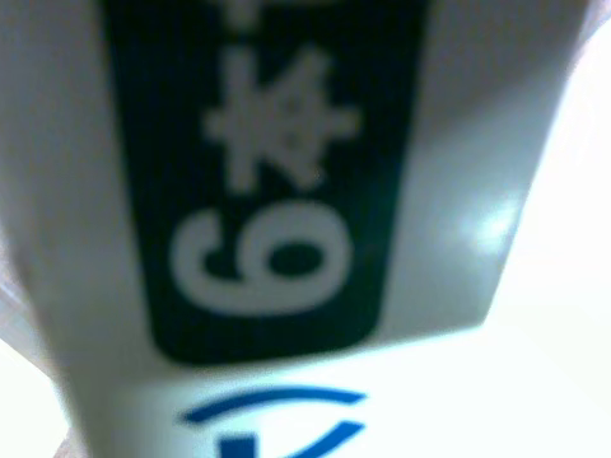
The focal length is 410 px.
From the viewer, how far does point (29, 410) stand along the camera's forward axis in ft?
0.626

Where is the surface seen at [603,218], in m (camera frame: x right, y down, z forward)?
(0.148, -0.005, 0.214)

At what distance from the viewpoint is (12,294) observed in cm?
17.7

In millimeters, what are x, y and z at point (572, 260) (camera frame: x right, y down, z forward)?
(133, 16, 215)

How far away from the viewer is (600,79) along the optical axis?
0.197 m

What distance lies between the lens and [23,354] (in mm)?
184

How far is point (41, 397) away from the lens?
19.0 centimetres

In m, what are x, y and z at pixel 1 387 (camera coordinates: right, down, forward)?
(-0.145, 0.076, 0.186)

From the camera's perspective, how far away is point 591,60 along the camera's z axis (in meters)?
0.193

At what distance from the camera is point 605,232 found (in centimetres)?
21.6

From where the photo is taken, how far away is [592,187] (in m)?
0.208

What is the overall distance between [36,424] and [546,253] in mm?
266

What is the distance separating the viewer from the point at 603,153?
0.206 meters
